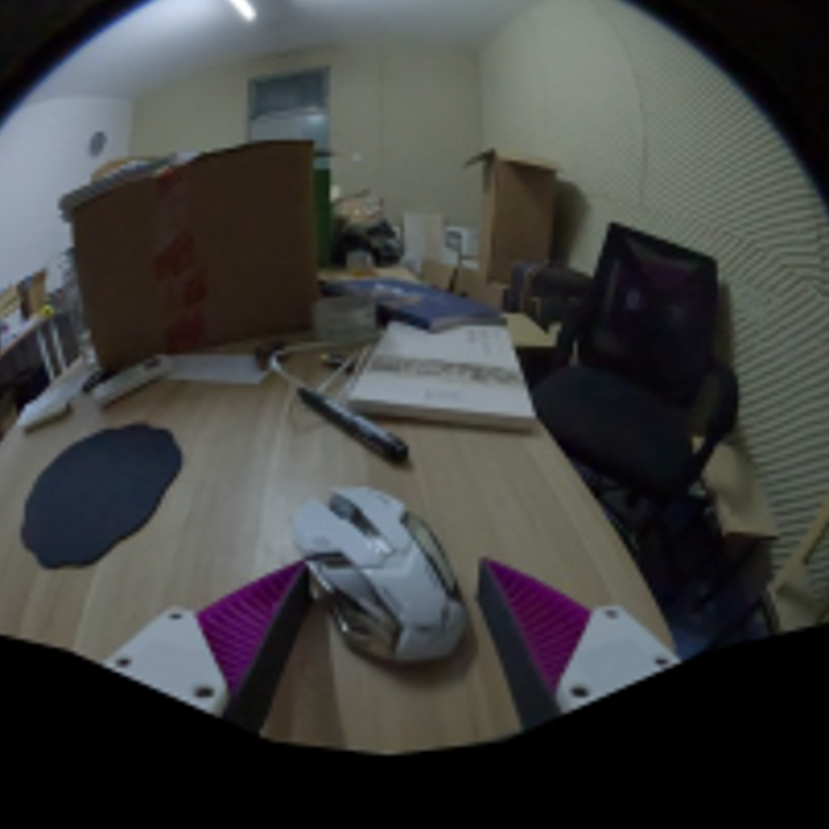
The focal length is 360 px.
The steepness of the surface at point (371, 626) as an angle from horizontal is 59 degrees.
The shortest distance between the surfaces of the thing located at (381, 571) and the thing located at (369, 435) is 94 mm.
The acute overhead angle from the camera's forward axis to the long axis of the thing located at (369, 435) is 49 degrees.
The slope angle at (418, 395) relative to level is 3 degrees.
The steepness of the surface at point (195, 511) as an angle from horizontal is 0 degrees.
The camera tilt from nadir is 57 degrees.
